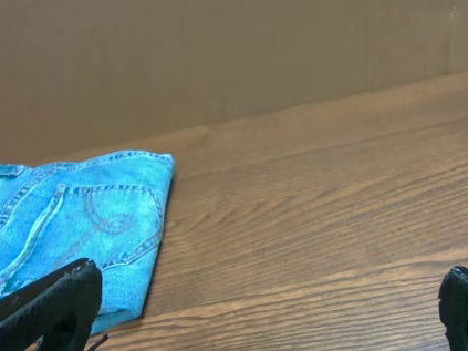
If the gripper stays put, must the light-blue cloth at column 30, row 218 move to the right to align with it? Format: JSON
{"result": true}
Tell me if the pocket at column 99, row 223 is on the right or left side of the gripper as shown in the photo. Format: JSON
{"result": "left"}
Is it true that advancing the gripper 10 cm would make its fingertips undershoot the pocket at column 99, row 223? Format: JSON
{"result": true}
